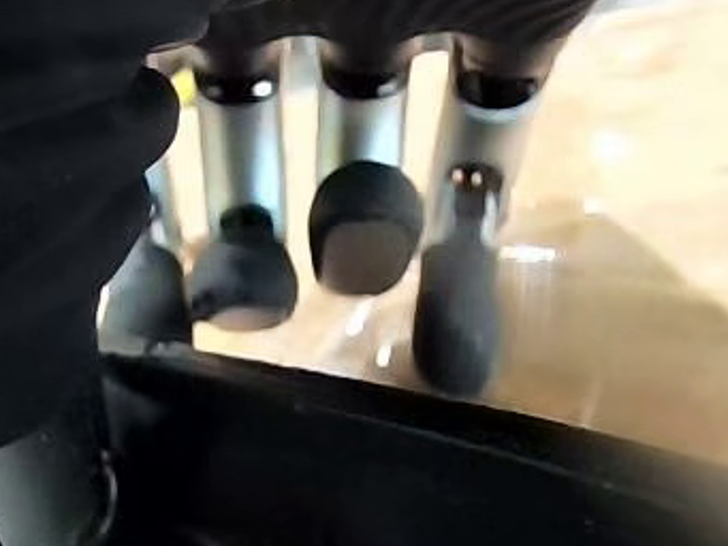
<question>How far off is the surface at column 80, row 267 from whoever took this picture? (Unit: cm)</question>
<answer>6.4 centimetres.</answer>
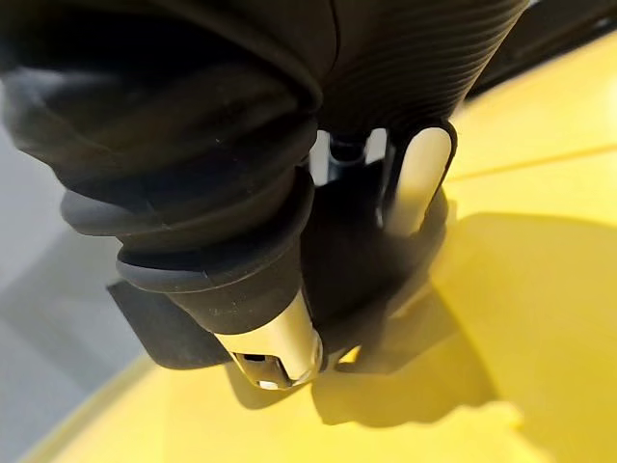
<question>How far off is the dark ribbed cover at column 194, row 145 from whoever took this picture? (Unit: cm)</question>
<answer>5.0 centimetres.</answer>
